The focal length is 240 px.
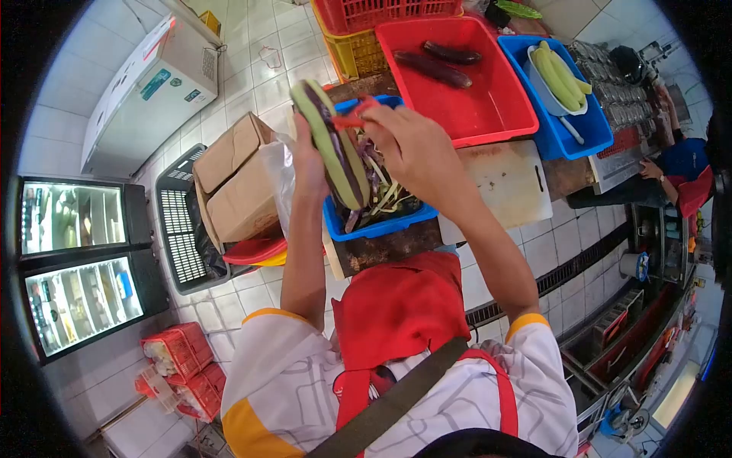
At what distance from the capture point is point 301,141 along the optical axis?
28.6cm

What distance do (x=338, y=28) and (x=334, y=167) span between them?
0.464 meters

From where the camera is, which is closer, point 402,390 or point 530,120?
point 402,390

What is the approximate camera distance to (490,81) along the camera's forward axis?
1.701ft

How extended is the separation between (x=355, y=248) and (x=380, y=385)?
0.410 m

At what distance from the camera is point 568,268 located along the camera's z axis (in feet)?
4.631

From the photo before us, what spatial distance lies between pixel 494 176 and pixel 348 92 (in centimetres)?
45.8

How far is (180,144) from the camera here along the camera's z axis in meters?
1.641

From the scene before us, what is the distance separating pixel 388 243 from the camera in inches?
22.99

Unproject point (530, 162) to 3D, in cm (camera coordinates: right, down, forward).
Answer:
(44.4, -19.1, 53.6)

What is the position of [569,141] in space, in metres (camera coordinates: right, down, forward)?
(0.644, -0.289, 0.528)

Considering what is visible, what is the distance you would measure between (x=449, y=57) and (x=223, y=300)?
226.4cm

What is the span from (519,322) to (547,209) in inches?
17.67

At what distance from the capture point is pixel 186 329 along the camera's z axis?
1540 millimetres

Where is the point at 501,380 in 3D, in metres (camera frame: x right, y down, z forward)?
(0.149, 0.175, 0.200)

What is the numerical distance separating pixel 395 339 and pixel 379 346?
0.022m

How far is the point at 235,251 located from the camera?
66.5 centimetres

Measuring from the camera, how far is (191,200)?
101.5cm

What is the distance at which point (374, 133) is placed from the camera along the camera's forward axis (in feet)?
0.823

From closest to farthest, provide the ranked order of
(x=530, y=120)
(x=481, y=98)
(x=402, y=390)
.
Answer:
(x=402, y=390), (x=530, y=120), (x=481, y=98)

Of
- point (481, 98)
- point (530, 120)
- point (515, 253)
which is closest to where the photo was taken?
point (515, 253)

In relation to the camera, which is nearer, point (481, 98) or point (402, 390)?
point (402, 390)
